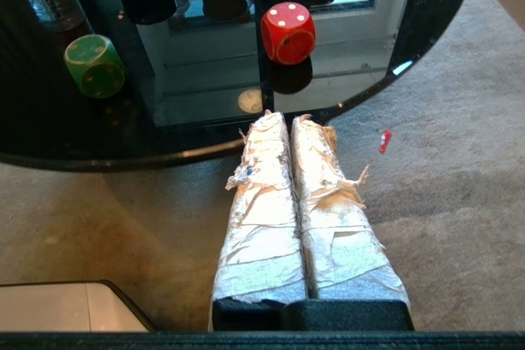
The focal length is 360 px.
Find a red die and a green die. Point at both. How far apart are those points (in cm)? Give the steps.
Red die: pixel (286, 21), depth ≈ 36.0 cm
Green die: pixel (91, 58), depth ≈ 35.4 cm
Offset in the image plane ≈ 19.8 cm
Depth offset = 36.0 − 35.4 = 0.6 cm
Total distance = √(offset in the image plane² + depth offset²) = √(19.8² + 0.6²) = 19.8 cm
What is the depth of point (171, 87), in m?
0.39
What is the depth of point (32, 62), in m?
0.43
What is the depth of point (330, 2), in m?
0.46
